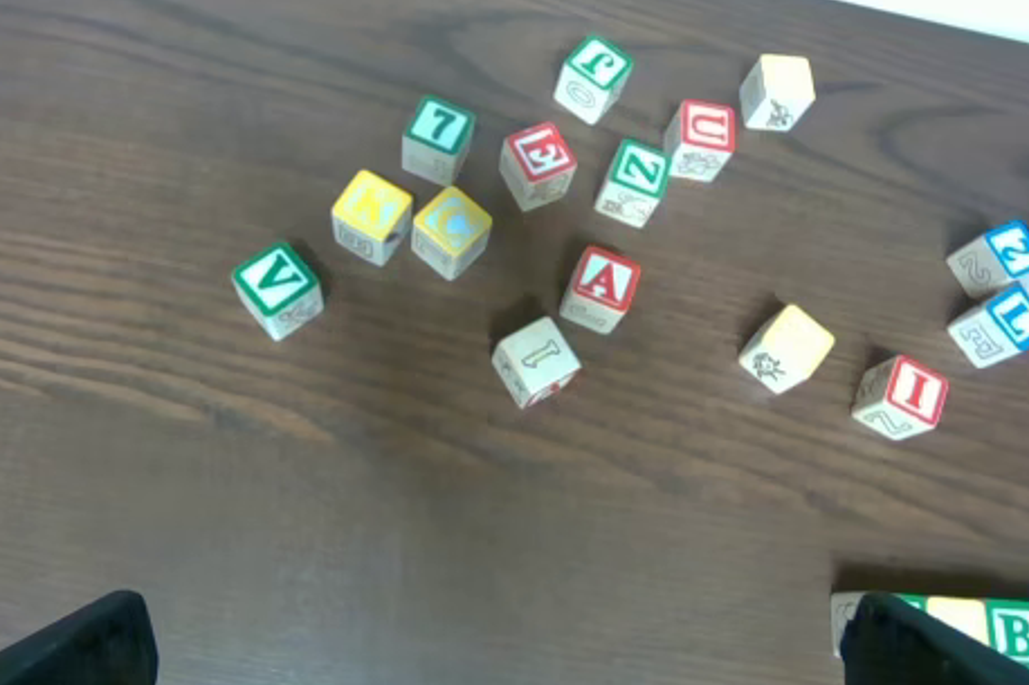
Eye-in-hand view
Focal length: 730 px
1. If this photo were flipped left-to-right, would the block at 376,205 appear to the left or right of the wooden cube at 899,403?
right
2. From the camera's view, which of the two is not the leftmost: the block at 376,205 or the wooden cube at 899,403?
the wooden cube
